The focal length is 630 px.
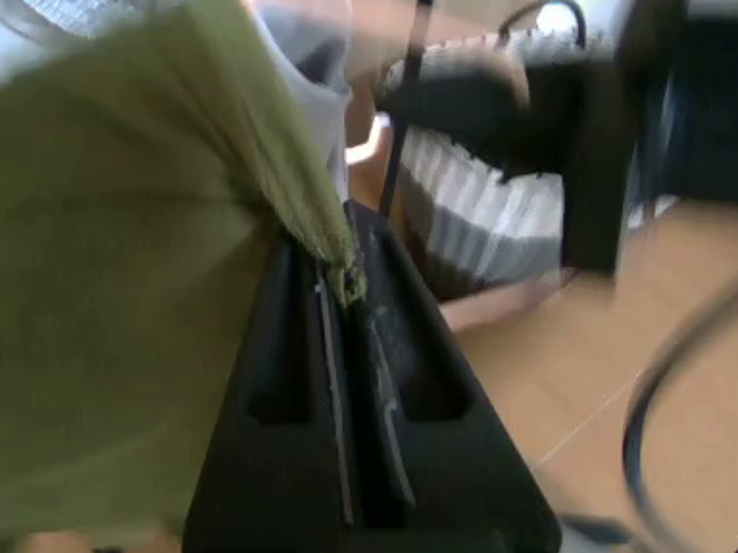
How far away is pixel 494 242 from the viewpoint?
3.520 ft

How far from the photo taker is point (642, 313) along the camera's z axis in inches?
53.27

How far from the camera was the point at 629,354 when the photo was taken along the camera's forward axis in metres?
1.31

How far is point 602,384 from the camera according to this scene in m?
1.26

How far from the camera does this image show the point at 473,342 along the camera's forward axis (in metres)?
1.25

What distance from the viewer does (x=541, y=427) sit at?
1199 millimetres
